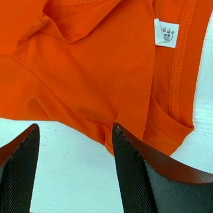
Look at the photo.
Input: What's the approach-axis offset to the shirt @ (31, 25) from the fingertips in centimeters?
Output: 17.0
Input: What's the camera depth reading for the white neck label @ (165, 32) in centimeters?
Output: 25.3
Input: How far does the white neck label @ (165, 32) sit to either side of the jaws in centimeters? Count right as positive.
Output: 9.5
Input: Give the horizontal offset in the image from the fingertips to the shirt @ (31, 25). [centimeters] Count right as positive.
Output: -5.6
